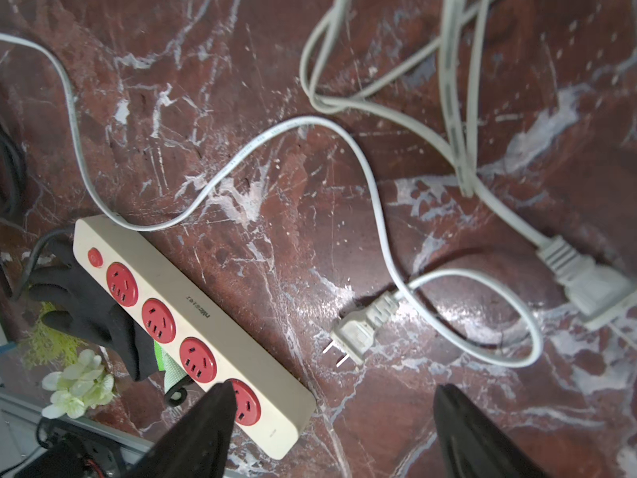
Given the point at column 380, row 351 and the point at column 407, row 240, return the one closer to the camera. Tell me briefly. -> Closer: the point at column 407, row 240
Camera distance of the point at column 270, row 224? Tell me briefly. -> It's about 193 mm away.
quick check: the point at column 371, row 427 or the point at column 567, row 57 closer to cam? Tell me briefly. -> The point at column 567, row 57 is closer.
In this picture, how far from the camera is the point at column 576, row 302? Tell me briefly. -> The point at column 576, row 302 sits about 116 mm away.
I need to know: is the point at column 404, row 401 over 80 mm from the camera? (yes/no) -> Yes
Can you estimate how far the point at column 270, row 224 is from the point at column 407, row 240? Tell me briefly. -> Approximately 95 mm.
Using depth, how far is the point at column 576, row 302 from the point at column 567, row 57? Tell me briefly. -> About 100 mm.
